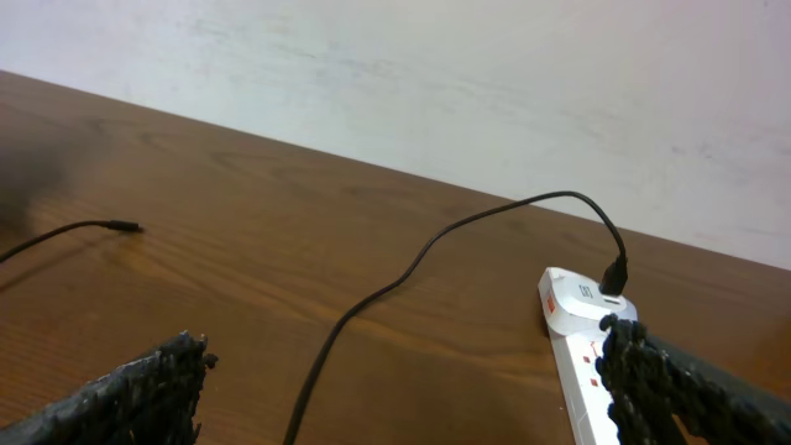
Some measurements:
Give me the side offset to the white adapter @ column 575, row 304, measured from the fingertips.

Around 14.9 centimeters right.

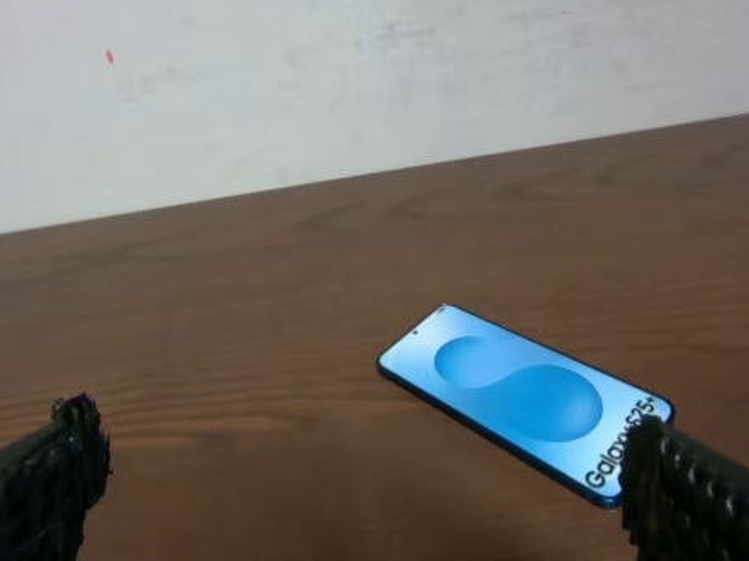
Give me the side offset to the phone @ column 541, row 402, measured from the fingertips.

Around 9.7 centimeters right.

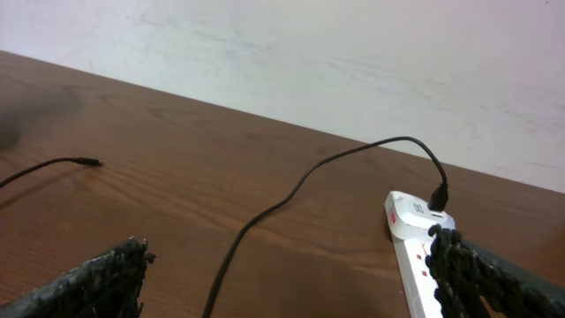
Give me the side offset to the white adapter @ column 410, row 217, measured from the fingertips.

Around 14.9 centimeters right.

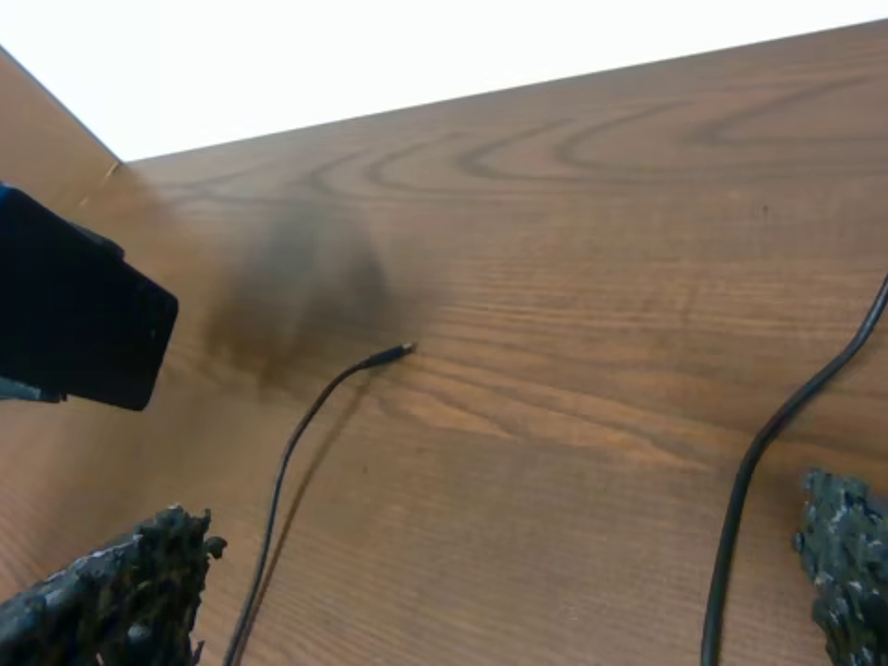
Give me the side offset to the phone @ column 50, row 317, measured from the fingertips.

Around 19.6 centimeters left.

